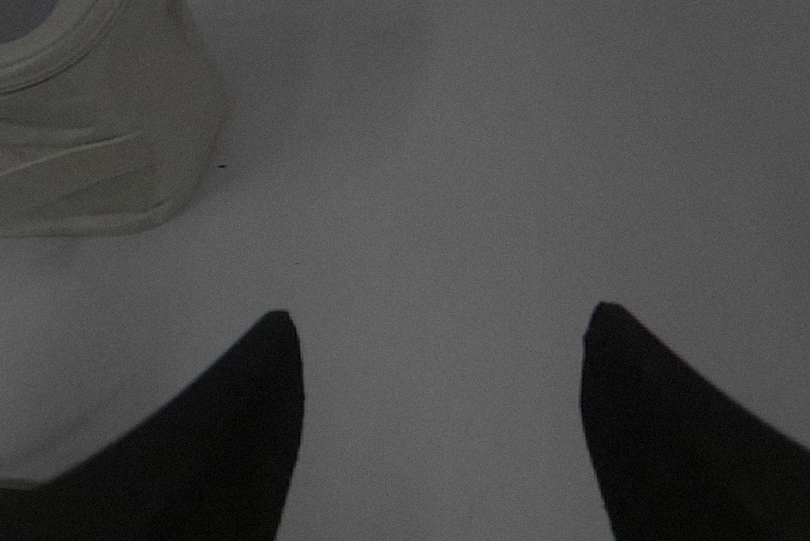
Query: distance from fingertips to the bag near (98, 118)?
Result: 265 mm
